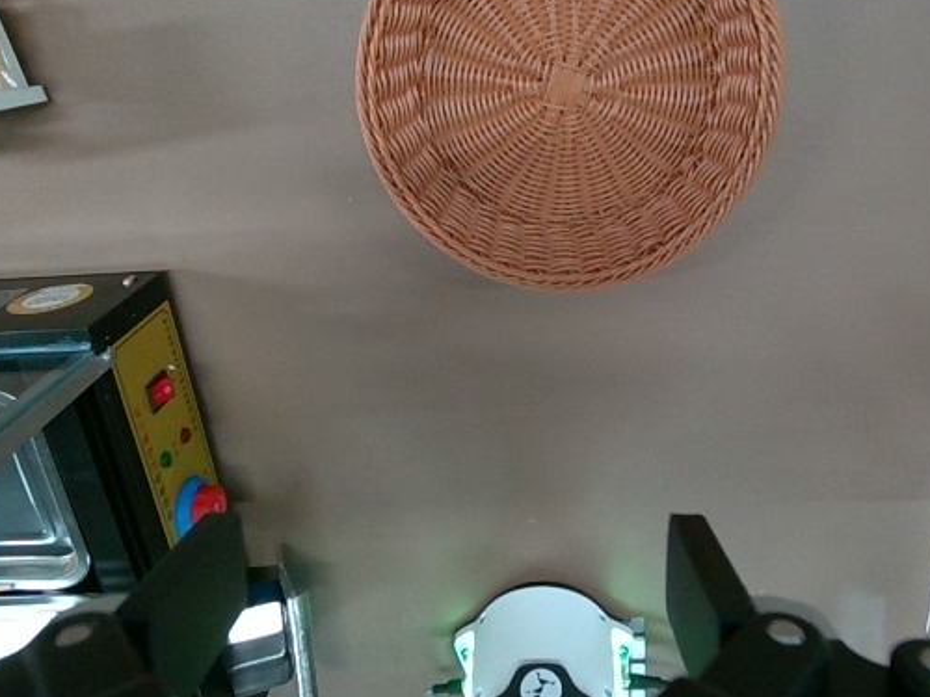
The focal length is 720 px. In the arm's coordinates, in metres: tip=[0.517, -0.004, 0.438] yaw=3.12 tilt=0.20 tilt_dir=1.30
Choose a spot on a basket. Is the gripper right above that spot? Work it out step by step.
Basket: pixel (571, 67)
Spot straight below the gripper: (523, 165)
Gap right in the picture ≈ 0.036 m
Gap up in the picture ≈ 0.074 m
Picture right, in the arm's axes = (cos(yaw), sin(yaw)) = (cos(3.12), sin(3.12)) = (-1.000, 0.022)
Picture up, in the arm's axes = (-sin(yaw), cos(yaw)) = (-0.022, -1.000)
Move = gap right × picture right + gap up × picture up = 0.036 × (-1.000, 0.022) + 0.074 × (-0.022, -1.000) = (-0.038, -0.073) m
New position = tip + move = (0.517, -0.004) + (-0.038, -0.073) = (0.479, -0.077) m
Distance to move = √((-0.038)² + (-0.073)²) = 0.082 m
Lined up (within 0.02 m)? 0.082 ≥ 0.02, so no
